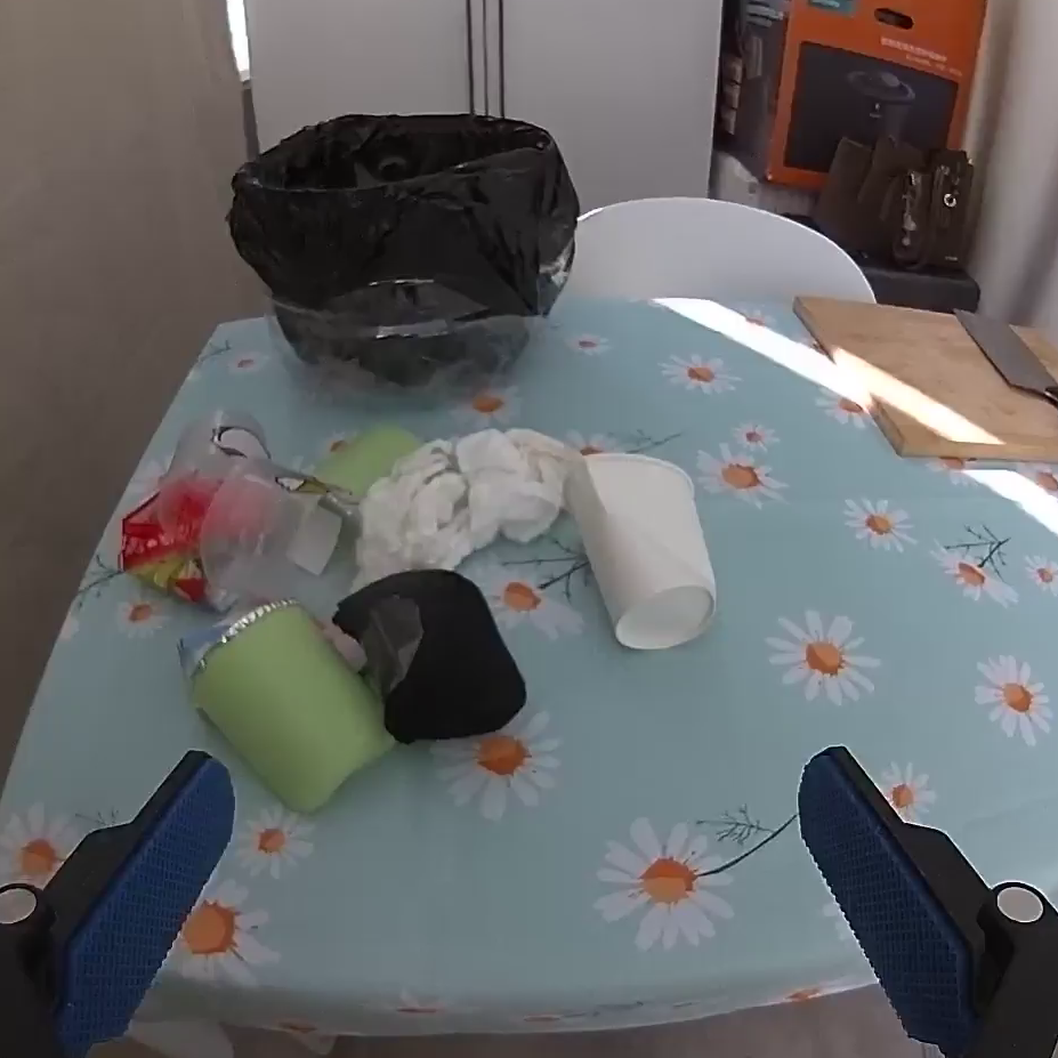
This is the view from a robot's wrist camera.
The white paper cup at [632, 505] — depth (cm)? Depth: 35 centimetres.
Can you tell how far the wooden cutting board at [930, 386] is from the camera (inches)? Somewhere near 21 inches.
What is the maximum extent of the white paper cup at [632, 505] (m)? Around 0.10 metres long.
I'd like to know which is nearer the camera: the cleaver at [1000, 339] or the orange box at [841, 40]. The closer one is the cleaver.
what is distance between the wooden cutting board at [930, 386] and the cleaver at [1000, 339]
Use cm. They're about 20 centimetres apart.
